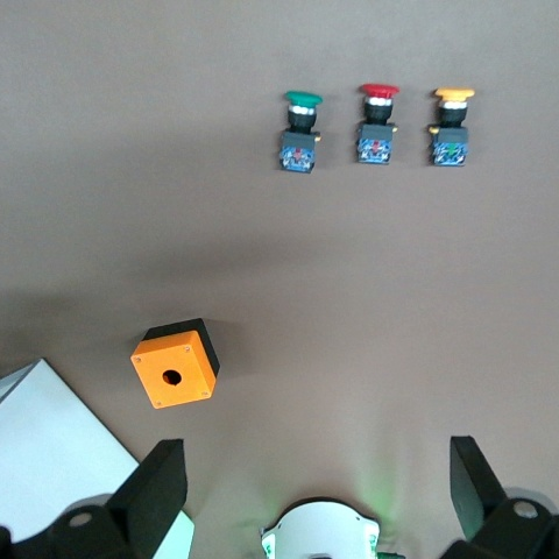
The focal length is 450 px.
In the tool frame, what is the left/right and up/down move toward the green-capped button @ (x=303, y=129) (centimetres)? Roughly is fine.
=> left by 3 cm, up by 18 cm
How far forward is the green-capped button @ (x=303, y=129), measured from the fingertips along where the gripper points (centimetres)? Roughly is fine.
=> 32 cm
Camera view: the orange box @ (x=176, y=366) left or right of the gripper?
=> left
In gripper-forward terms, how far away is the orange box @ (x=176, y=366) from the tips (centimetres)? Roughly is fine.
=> 35 cm
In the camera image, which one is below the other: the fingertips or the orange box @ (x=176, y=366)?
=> the fingertips
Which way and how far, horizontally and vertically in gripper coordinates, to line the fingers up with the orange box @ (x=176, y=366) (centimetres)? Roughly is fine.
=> left by 18 cm, down by 8 cm
